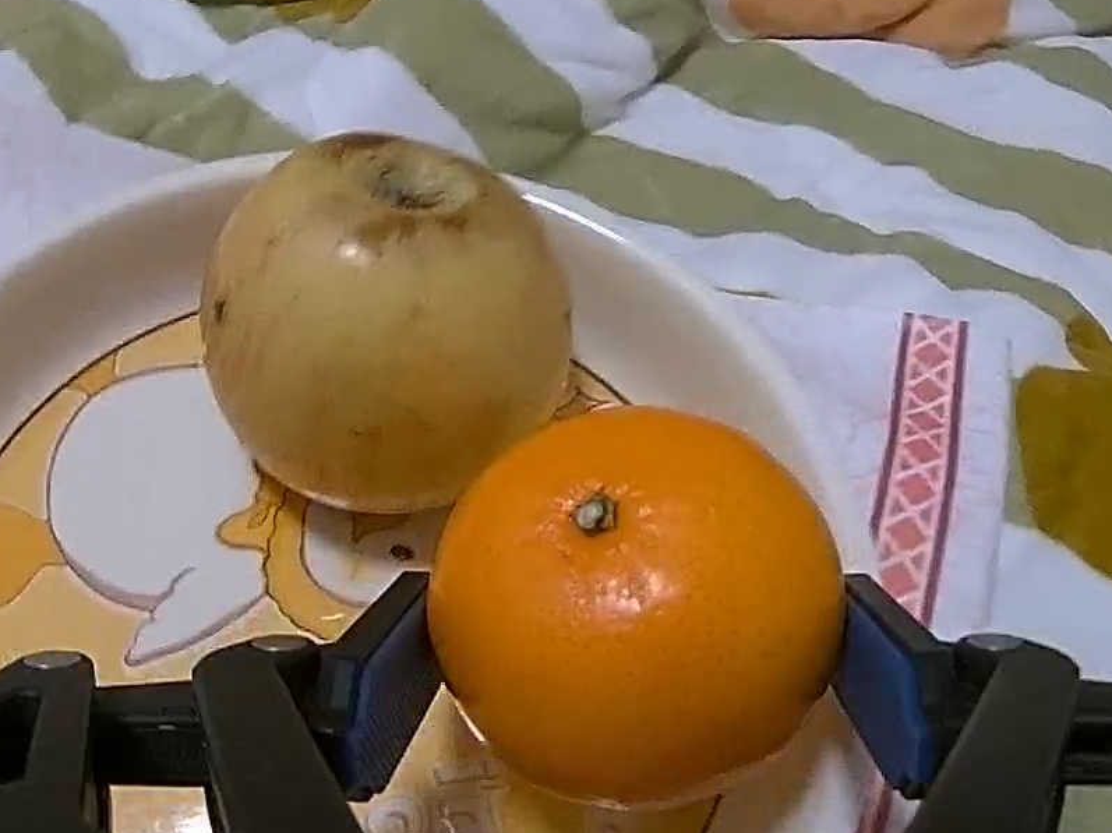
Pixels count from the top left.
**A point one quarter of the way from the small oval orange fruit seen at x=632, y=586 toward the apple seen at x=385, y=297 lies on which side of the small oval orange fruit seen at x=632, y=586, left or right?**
left

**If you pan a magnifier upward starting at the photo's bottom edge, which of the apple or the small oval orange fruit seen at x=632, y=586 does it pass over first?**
the small oval orange fruit

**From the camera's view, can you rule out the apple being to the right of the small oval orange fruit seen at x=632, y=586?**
yes

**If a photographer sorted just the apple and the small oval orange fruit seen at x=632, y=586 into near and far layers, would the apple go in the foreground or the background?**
the background

